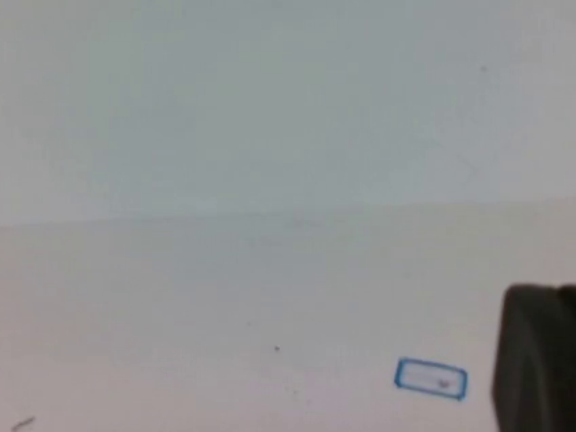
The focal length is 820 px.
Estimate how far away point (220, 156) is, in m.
0.581
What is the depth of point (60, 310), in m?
0.535
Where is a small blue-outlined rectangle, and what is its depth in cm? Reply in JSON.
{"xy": [429, 378], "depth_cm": 47.1}
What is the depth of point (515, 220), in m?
0.591
